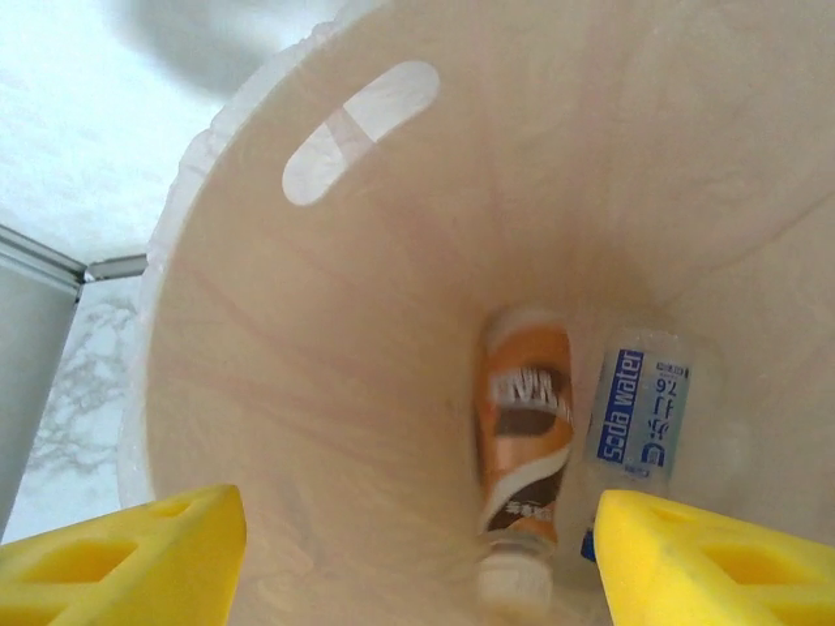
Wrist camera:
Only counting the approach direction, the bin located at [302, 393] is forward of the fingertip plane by 5.8 inches.
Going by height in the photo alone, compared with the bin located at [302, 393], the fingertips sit lower.
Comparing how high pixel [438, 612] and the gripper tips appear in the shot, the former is lower.
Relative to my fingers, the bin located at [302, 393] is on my left.
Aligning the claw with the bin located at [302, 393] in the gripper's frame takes 2.4 inches to the left and 2.8 inches down.
